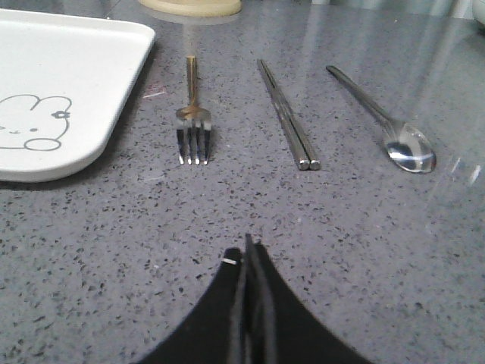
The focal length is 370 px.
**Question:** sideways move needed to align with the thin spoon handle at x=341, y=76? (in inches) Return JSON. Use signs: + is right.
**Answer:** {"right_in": 3.7}

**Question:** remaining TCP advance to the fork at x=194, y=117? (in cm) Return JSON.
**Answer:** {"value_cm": 14.1}

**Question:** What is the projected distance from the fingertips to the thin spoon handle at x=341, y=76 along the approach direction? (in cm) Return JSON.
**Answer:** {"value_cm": 27.9}

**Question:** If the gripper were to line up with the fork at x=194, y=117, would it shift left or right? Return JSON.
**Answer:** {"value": "left"}

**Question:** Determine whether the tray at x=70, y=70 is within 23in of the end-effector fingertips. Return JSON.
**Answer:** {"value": true}

